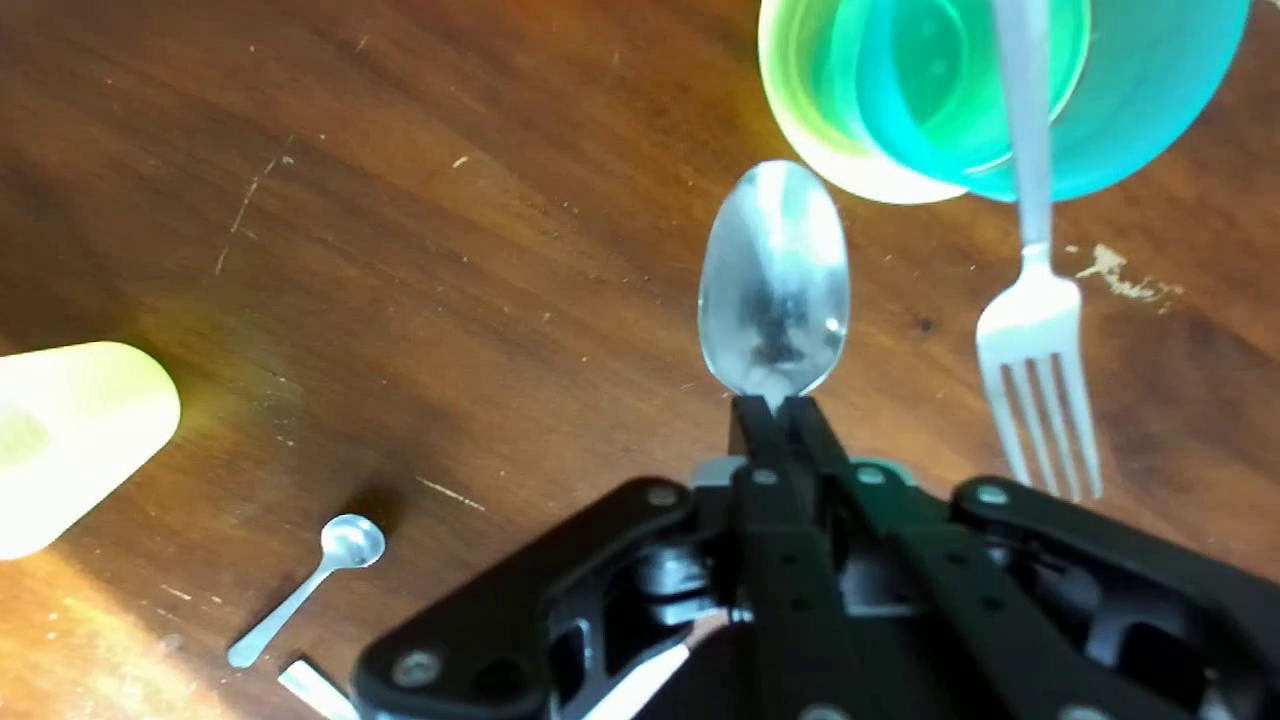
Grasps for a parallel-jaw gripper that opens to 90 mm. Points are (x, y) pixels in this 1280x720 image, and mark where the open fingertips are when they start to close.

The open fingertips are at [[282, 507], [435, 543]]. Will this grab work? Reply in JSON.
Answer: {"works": true}

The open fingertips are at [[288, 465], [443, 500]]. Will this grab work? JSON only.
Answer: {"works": false, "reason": "slips"}

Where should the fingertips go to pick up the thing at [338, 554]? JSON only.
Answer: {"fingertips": [[288, 521], [425, 549]]}

